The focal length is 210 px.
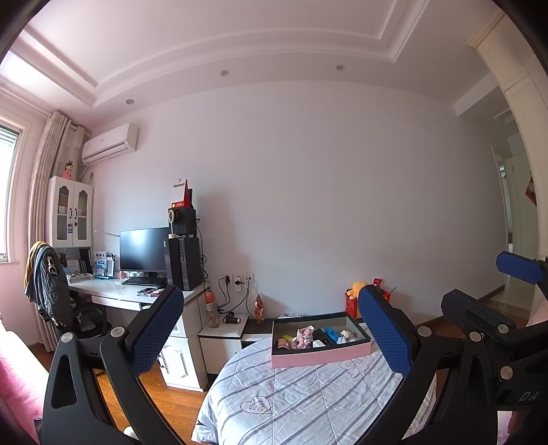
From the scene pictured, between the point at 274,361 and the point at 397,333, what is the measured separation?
1.745ft

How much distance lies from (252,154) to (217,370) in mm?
1747

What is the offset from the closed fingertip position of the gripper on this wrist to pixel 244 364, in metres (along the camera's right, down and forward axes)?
(-0.068, 0.361, 0.371)

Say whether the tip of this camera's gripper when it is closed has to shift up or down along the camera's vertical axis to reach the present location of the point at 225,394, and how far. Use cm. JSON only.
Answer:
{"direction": "down", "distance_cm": 35.7}

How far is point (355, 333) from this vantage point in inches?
23.41

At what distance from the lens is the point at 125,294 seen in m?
1.181

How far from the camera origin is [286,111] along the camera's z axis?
174.3 centimetres

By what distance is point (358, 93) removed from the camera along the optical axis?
1.726 metres

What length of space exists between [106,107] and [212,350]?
104.90 inches

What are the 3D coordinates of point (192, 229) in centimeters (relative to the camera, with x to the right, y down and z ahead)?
(-57.5, 3.4, 151.3)

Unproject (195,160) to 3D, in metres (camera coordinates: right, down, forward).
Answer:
(-0.657, -0.581, 1.747)

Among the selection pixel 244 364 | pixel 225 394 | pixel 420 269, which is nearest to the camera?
pixel 225 394

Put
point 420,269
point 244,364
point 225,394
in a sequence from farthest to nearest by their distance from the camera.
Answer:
1. point 420,269
2. point 244,364
3. point 225,394

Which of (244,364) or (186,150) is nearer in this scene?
(244,364)

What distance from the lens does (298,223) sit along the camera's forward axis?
1.660 meters

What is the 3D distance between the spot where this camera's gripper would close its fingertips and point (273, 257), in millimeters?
1533

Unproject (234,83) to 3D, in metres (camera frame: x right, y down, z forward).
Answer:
(-0.346, -1.429, 1.751)

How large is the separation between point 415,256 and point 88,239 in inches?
132.76

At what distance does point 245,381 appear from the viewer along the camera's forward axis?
420mm

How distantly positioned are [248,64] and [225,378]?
2134 mm

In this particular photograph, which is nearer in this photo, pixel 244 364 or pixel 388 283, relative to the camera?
pixel 244 364

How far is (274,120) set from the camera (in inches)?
68.51

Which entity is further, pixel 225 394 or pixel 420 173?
pixel 420 173

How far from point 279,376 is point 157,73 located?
7.624 ft

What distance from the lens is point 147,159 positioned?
5.856ft

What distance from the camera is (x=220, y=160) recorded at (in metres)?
1.732

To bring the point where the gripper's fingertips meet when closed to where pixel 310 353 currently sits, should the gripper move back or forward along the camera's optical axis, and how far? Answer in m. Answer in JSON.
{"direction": "forward", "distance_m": 0.354}
